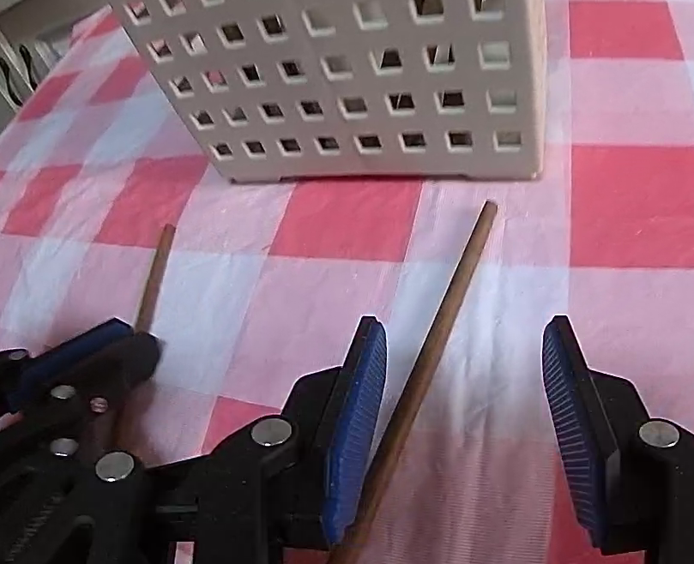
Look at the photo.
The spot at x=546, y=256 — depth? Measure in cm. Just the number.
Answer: 16.7
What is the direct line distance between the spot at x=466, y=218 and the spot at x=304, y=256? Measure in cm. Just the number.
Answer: 6.3
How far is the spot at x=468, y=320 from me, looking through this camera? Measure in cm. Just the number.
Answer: 16.5
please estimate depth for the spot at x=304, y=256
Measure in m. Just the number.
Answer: 0.202
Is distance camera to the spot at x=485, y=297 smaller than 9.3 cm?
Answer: No
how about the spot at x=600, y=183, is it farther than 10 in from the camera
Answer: No
